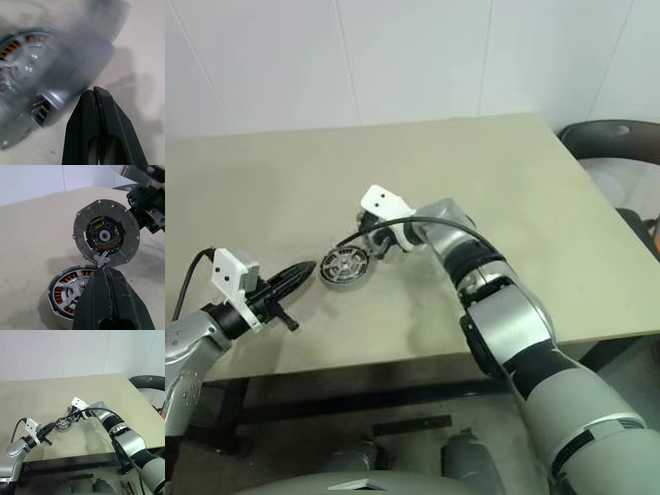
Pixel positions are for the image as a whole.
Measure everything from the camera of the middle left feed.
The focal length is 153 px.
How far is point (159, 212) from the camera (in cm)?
17.5
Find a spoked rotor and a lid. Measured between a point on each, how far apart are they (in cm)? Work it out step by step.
Spoked rotor: pixel (76, 289), depth ≈ 18.2 cm
Lid: pixel (106, 237), depth ≈ 18.2 cm
Offset across the image ≈ 7.3 cm
Depth offset = 18.2 - 18.2 = 0.0 cm
Straight-line distance = sqrt(offset across the image^2 + depth offset^2) = sqrt(7.3^2 + 0.0^2) = 7.3 cm
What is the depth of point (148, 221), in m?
0.19
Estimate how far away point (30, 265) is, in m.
0.26
